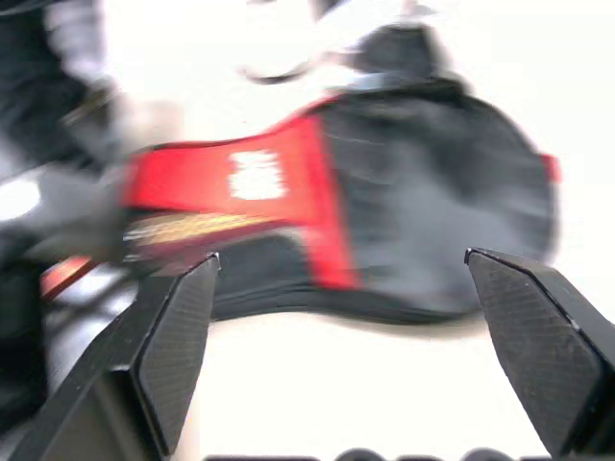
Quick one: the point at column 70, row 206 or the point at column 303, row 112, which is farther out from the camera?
The point at column 303, row 112.
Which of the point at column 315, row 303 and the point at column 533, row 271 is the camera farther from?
The point at column 315, row 303.
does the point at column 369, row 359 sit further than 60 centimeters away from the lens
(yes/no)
No.
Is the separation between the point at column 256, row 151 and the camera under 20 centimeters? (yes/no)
No.
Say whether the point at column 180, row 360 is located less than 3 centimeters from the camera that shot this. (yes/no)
No.
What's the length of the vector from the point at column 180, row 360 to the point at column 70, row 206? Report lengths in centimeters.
Approx. 26.7 centimeters.
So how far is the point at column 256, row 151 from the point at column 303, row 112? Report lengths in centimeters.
Approx. 5.6 centimeters.
